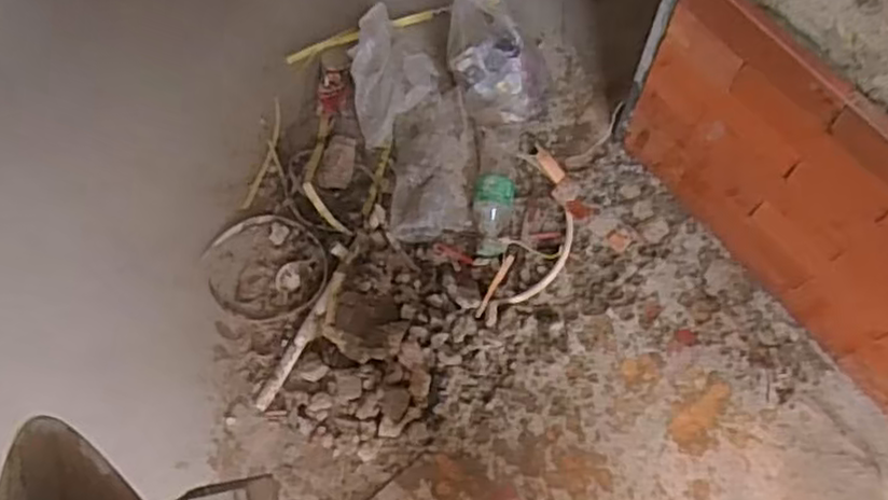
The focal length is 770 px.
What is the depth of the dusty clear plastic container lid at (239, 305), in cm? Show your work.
Edges: (200, 258), (329, 258)
Physical span ≈ 20.3 cm
Span in the image = 329 - 200 = 129 px
Distance = focal length × physical span / span in the image = 770 × 20.3 / 129 = 121.2 cm
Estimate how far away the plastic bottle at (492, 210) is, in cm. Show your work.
Edges: (498, 173), (485, 257)
Physical span ≈ 13.4 cm
Span in the image = √((498 - 485)² + (257 - 173)²) = 85 px
Distance = focal length × physical span / span in the image = 770 × 13.4 / 85 = 121.4 cm
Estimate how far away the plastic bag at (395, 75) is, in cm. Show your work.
Edges: (379, 1), (378, 148)
Physical span ≈ 23.8 cm
Span in the image = √((379 - 378)² + (148 - 1)²) = 147 px
Distance = focal length × physical span / span in the image = 770 × 23.8 / 147 = 124.7 cm
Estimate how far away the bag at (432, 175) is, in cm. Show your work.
Edges: (439, 94), (429, 241)
Physical span ≈ 23.6 cm
Span in the image = √((439 - 429)² + (241 - 94)²) = 147 px
Distance = focal length × physical span / span in the image = 770 × 23.6 / 147 = 123.6 cm
